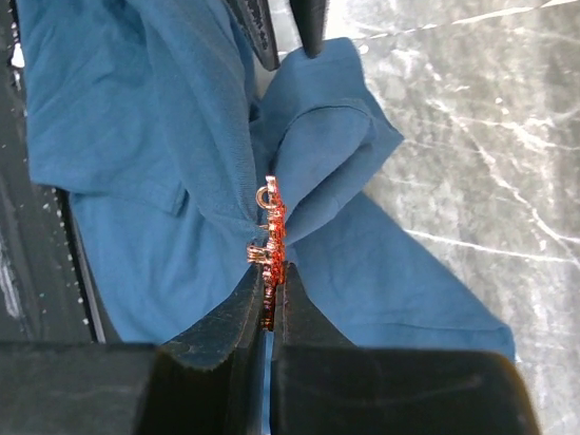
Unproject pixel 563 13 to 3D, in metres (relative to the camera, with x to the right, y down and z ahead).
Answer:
(0.224, -0.167, 0.337)

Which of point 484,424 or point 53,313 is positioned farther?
point 53,313

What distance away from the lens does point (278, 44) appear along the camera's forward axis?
13.59 inches

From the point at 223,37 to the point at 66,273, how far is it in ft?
0.945

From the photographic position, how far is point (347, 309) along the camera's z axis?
370mm

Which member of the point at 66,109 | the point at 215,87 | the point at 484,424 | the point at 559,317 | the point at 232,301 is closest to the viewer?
the point at 484,424

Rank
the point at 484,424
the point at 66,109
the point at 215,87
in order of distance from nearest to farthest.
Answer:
the point at 484,424 < the point at 215,87 < the point at 66,109

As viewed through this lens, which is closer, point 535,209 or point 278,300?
point 278,300

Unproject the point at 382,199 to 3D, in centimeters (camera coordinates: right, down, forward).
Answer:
(8.0, -1.6, 36.2)

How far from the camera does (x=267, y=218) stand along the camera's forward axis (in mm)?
139

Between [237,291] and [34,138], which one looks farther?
[34,138]

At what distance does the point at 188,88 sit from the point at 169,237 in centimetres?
20.6

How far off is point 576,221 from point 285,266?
1.110 feet

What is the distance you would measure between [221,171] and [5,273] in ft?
1.059

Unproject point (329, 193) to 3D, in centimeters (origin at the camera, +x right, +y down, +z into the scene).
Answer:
(2.2, -1.3, 23.2)

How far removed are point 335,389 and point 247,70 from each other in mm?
329

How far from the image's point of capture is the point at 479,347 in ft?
1.215

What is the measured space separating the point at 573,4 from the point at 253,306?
38.9 cm

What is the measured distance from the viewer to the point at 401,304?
14.42 inches

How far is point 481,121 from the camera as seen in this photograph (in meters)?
0.351

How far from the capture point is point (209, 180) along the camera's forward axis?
17.0 cm

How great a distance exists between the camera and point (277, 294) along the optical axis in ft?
0.362

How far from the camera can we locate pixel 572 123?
349 mm
